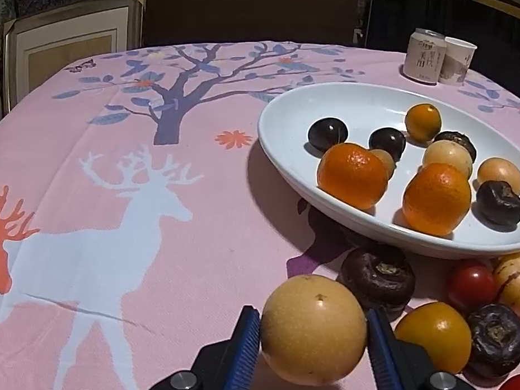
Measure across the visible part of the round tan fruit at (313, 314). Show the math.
Physical size ≈ 3.9 cm
Endpoints: (312, 386), (314, 274)
Apparent size = √((314 - 312)² + (386 - 274)²) = 112 px
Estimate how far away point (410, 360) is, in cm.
8.9
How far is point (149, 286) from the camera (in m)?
0.17
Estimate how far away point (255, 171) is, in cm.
26.3
